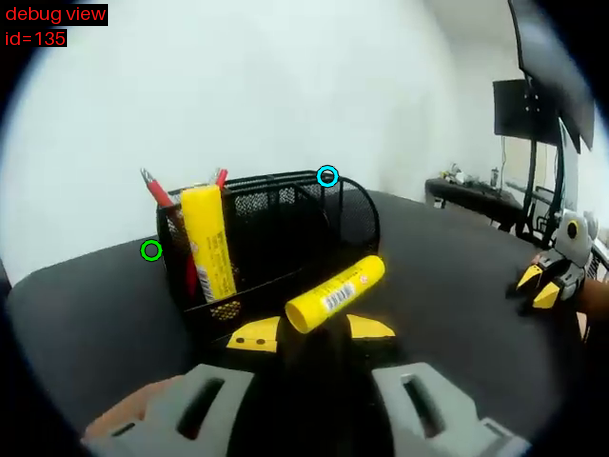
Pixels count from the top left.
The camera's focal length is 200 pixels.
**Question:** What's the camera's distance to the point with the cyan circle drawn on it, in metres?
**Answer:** ~0.261 metres.

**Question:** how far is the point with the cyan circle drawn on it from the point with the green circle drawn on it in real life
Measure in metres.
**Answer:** ~0.298 metres.

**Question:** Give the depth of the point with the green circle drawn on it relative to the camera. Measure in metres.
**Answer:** ~0.250 metres.

